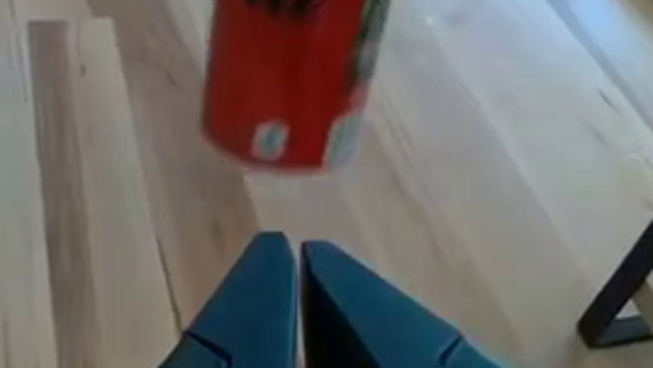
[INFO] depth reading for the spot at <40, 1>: 0.41 metres
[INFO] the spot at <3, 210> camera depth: 0.32 metres
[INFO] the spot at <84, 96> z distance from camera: 0.37 metres
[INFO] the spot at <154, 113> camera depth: 0.37 metres
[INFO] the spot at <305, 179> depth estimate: 0.36 metres
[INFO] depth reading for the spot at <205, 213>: 0.34 metres
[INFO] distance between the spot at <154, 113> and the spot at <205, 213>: 0.06 metres
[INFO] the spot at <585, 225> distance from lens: 0.38 metres
